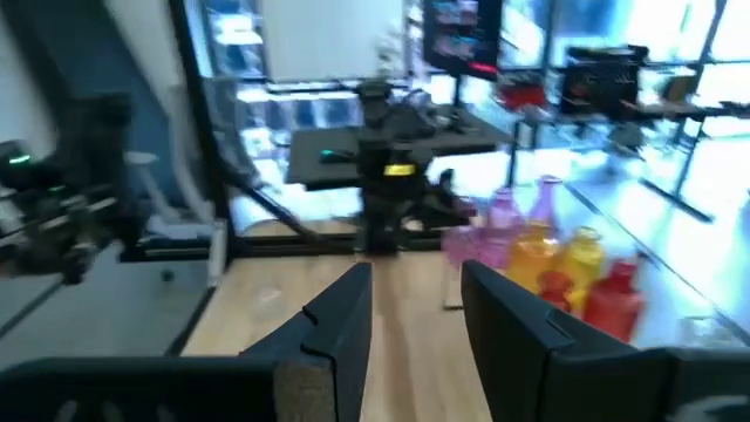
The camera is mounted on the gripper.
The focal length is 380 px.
Query: If x were measured rightward from the left edge, which of the yellow vase near column 534, row 247 and the image centre would have the higher x, the object or the centre?
Result: the object
Query: Which sideways error, left or right from the camera's view, does the red vase near column 613, row 308 have when the gripper is the reference?
Result: right
